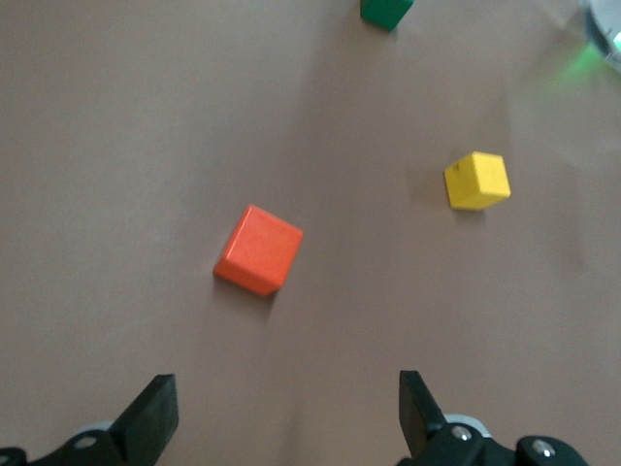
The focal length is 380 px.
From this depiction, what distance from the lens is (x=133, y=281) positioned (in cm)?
28.9

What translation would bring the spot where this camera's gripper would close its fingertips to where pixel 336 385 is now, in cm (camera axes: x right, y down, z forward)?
(3.0, 6.9, 16.6)

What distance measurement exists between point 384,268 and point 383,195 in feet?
0.273

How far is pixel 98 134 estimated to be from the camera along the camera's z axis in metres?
0.310

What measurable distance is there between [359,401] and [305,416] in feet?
0.175

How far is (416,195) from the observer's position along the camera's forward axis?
0.437m

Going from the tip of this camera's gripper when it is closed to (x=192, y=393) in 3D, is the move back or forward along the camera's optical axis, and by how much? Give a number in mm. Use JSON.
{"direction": "forward", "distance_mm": 119}

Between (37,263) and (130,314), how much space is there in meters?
0.073

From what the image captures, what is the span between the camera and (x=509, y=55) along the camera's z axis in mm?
619

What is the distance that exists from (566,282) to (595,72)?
49.9 cm

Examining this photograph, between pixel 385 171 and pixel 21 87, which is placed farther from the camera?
pixel 385 171

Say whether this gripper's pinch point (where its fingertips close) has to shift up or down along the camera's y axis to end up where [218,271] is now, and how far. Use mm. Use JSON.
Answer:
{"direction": "up", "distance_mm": 35}

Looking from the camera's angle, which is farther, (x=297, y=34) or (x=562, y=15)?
(x=562, y=15)

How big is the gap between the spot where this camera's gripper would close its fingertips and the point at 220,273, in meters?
0.156

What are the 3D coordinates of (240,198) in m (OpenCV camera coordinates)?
(-0.067, -0.036, 0.346)

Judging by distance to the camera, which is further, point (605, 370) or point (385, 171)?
point (605, 370)

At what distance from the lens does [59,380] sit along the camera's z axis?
25.2 cm

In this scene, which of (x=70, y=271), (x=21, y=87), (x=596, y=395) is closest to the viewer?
(x=70, y=271)

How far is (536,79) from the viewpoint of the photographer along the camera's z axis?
0.633 m

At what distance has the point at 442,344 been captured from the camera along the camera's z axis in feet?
1.280

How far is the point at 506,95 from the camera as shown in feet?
1.900

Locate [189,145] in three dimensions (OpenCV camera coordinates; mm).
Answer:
(-113, -84, 341)

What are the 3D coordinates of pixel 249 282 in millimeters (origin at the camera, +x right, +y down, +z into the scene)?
(-50, 35, 298)

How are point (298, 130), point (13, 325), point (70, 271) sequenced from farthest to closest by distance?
1. point (298, 130)
2. point (70, 271)
3. point (13, 325)

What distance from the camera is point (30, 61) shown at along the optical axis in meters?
0.305

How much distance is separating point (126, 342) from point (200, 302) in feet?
0.196

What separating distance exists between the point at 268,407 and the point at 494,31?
66.9cm
